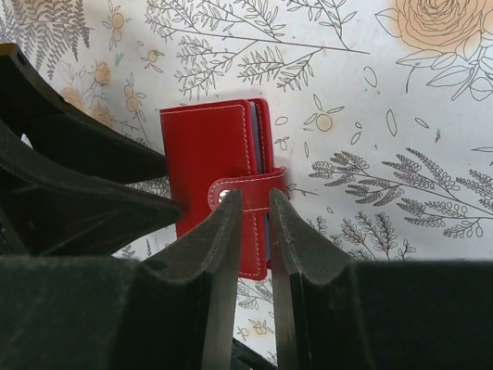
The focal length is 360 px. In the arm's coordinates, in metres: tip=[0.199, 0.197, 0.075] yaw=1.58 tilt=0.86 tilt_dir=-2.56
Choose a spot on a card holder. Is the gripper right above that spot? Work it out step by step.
Card holder: at (217, 143)
Spot straight below the gripper: (316, 170)
Gap right in the picture ≈ -0.054 m
Gap up in the picture ≈ 0.012 m
Picture right, in the arm's axes = (cos(yaw), sin(yaw)) = (cos(1.58), sin(1.58)) = (-0.009, 1.000)
Picture up, in the arm's axes = (-sin(yaw), cos(yaw)) = (-1.000, -0.009)
Move = gap right × picture right + gap up × picture up = -0.054 × (-0.009, 1.000) + 0.012 × (-1.000, -0.009) = (-0.012, -0.054) m
Goal = tip + move = (0.199, 0.197) + (-0.012, -0.054) = (0.187, 0.143) m
Distance to move = √((-0.012)² + (-0.054)²) = 0.055 m
Lined up (within 0.02 m)? 0.055 ≥ 0.02, so no
